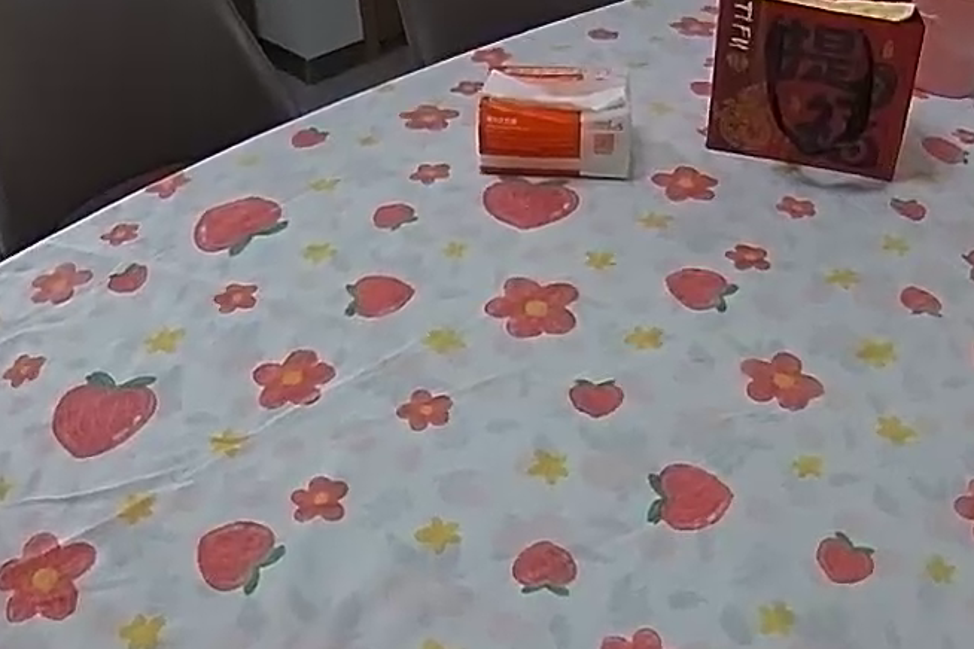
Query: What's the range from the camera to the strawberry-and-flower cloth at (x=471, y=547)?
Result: 51.3 centimeters
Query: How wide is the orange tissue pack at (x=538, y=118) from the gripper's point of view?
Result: 12.7 centimeters
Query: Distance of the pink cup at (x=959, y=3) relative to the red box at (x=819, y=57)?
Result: 29.1 centimeters
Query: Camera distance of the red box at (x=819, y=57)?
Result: 67.2 centimeters
